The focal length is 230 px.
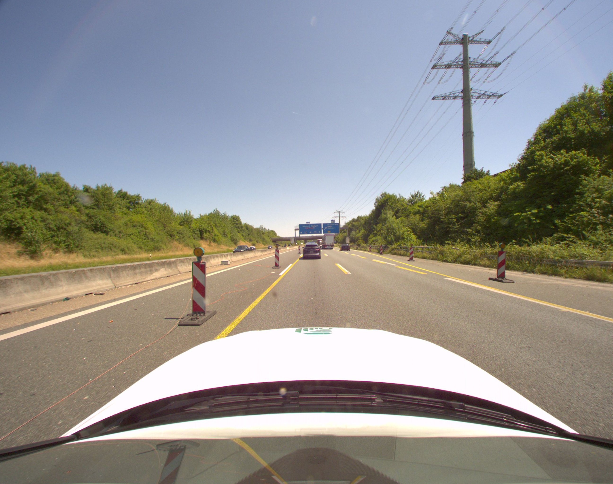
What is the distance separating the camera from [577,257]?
33.5 feet

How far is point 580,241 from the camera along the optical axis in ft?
39.7

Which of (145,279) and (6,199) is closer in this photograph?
(145,279)

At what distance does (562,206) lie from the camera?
1416 centimetres

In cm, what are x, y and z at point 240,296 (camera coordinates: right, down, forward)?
(-210, 164, 688)

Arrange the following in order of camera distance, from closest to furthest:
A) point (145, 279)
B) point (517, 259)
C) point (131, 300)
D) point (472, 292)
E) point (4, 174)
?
point (131, 300)
point (472, 292)
point (145, 279)
point (517, 259)
point (4, 174)

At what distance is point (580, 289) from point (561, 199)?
11.6 m

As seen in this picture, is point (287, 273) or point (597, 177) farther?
point (597, 177)

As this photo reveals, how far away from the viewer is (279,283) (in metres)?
8.92

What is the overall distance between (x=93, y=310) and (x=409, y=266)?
15.0m

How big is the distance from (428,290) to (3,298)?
1116cm

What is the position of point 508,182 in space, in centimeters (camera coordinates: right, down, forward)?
(1760, -509, 2042)

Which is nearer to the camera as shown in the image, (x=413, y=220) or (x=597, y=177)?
(x=597, y=177)

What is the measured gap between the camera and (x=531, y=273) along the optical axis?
11.3m

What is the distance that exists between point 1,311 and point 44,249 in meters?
28.0

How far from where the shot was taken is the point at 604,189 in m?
12.9

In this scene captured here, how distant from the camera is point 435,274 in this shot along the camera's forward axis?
1074 cm

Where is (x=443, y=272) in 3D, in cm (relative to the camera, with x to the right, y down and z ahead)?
(686, 161, 1189)

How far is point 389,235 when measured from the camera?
36938mm

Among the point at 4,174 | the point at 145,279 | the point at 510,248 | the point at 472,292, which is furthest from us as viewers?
the point at 4,174

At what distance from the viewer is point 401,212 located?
47111 millimetres

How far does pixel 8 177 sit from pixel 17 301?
113 feet

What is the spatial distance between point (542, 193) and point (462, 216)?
889cm
